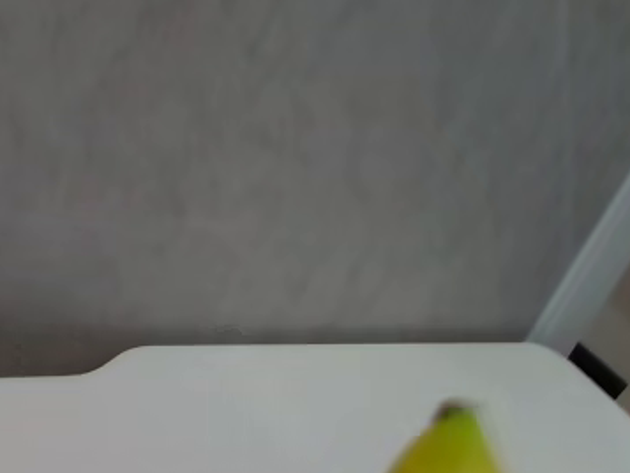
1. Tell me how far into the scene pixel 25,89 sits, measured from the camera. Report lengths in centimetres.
49.5 cm
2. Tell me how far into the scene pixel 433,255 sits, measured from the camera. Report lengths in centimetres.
75.0 cm
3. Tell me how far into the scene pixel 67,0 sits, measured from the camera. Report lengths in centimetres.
48.2 cm
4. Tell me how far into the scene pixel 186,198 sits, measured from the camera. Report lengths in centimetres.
58.9 cm
